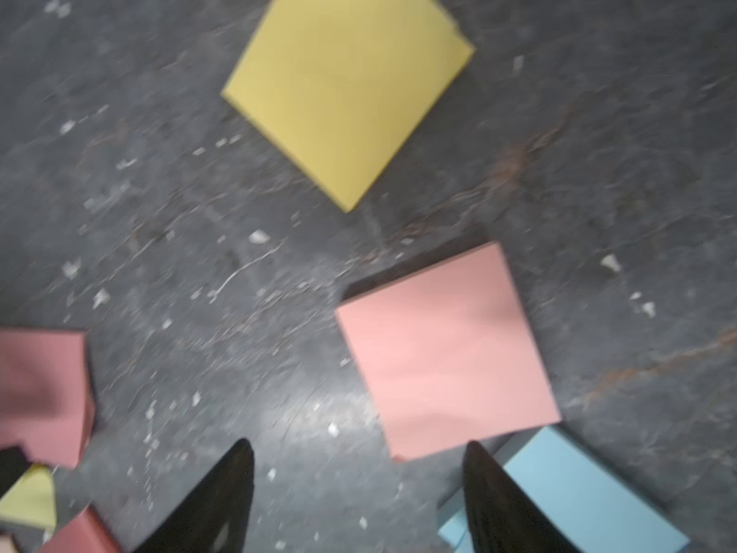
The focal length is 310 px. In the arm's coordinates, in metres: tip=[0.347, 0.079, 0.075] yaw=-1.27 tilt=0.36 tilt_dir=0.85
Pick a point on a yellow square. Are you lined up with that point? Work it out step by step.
Yellow square: pixel (346, 67)
Going straight down, the gripper lands at: (388, 363)
Error right in the picture ≈ -0.019 m
Error up in the picture ≈ 0.127 m
Picture right, in the arm's axes = (cos(yaw), sin(yaw)) = (cos(-1.27), sin(-1.27)) = (0.296, -0.955)
Picture up, in the arm's axes = (-sin(yaw), cos(yaw)) = (0.955, 0.296)
Move = error right × picture right + error up × picture up = -0.019 × (0.296, -0.955) + 0.127 × (0.955, 0.296) = (0.116, 0.056) m
New position = tip + move = (0.347, 0.079) + (0.116, 0.056) = (0.463, 0.135) m
Length of the move = √(0.116² + 0.056²) = 0.129 m
Lined up (within 0.02 m)? 0.129 ≥ 0.02, so no
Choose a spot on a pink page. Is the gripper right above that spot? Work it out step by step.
Pink page: pixel (438, 335)
Going straight down, the gripper lands at: (388, 363)
Error right in the picture ≈ 0.024 m
Error up in the picture ≈ 0.017 m
Picture right, in the arm's axes = (cos(yaw), sin(yaw)) = (cos(-1.27), sin(-1.27)) = (0.296, -0.955)
Picture up, in the arm's axes = (-sin(yaw), cos(yaw)) = (0.955, 0.296)
Move = error right × picture right + error up × picture up = 0.024 × (0.296, -0.955) + 0.017 × (0.955, 0.296) = (0.023, -0.018) m
New position = tip + move = (0.347, 0.079) + (0.023, -0.018) = (0.370, 0.061) m
Length of the move = √(0.023² + (-0.018)²) = 0.029 m
Lined up (within 0.02 m)? 0.029 ≥ 0.02, so no
